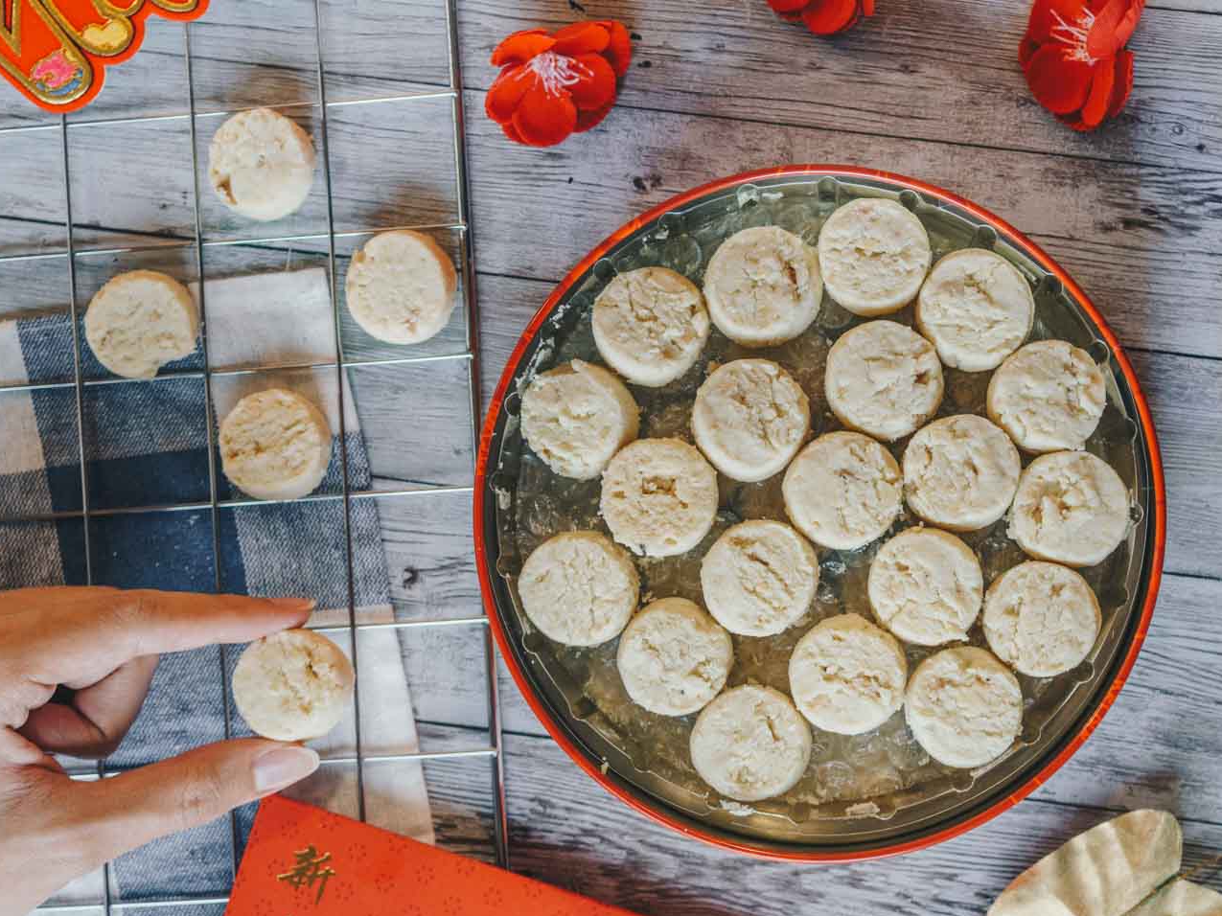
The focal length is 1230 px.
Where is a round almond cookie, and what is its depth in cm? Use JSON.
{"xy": [975, 309], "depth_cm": 33.7}
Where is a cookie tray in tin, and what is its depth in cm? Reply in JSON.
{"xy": [883, 759], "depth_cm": 34.9}
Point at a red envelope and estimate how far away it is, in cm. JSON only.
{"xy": [392, 886], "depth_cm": 37.0}
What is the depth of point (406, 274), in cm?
36.5
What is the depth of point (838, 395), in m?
0.342
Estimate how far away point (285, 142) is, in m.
0.369
